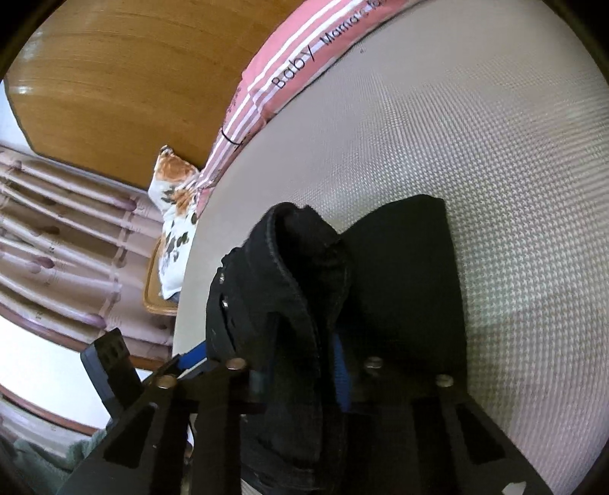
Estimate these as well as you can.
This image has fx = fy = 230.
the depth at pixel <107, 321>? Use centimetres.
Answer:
85.7
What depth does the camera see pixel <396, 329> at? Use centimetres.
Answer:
10.0
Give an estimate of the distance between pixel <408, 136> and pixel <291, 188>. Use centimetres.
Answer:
14.1
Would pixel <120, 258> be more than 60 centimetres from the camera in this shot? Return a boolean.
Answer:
True
